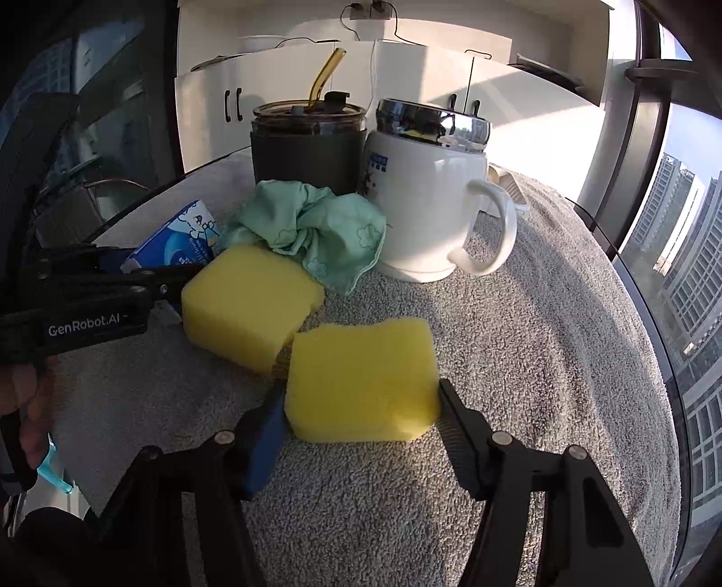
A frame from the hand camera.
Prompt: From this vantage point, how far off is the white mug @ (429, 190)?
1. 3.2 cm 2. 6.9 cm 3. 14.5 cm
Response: 3

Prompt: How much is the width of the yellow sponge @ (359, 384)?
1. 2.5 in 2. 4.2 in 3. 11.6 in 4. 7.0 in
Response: 1

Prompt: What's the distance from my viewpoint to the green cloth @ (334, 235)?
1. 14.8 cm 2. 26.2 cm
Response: 1

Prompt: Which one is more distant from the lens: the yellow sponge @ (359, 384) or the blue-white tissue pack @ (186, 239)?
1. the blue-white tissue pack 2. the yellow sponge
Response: 1

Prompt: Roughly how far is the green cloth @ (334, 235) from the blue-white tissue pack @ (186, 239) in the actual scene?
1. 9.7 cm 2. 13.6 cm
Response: 1

